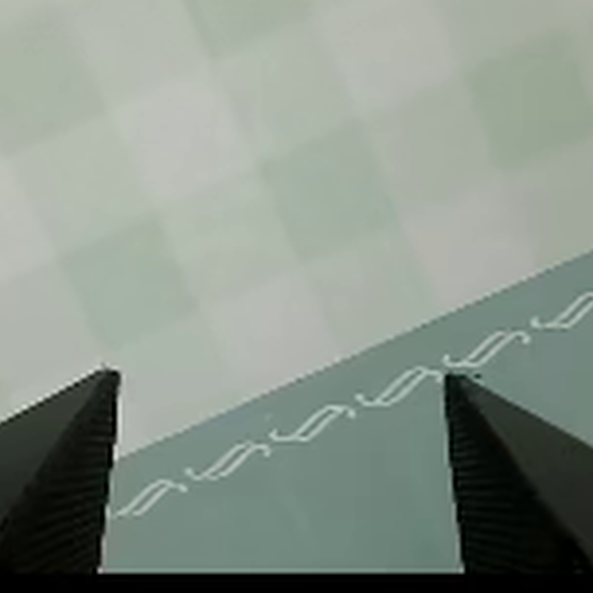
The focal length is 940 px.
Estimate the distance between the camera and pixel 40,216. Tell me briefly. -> Maybe 326mm.
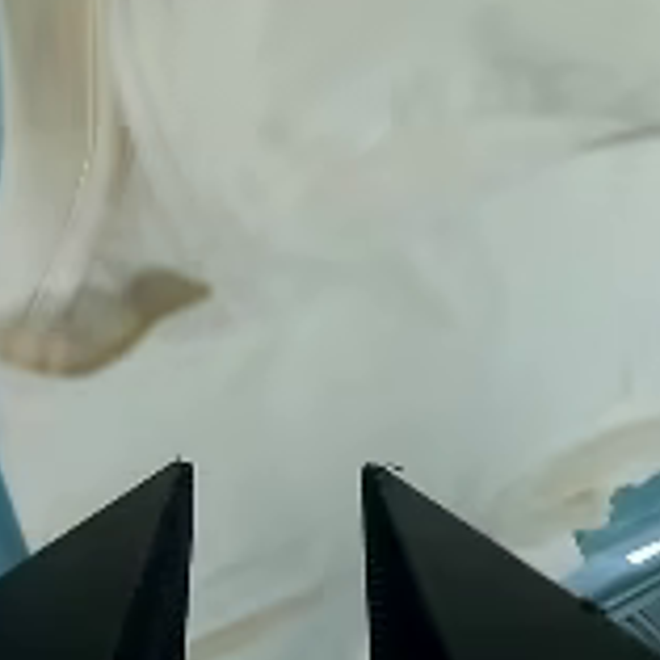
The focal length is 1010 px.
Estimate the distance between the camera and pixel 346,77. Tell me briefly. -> Maybe 264mm.
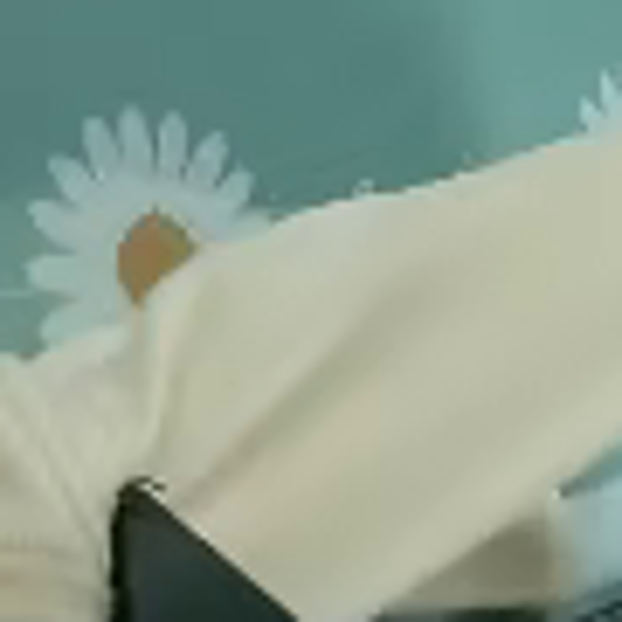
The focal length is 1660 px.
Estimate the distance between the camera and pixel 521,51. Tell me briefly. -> Maybe 778mm.
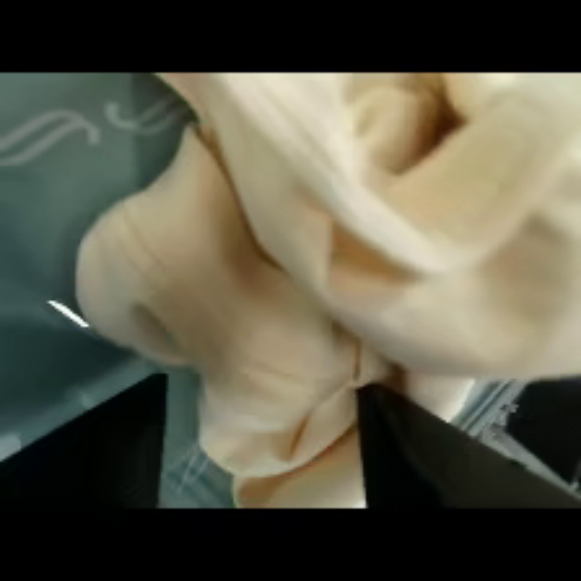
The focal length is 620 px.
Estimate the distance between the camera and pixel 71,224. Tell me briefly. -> Maybe 143mm.
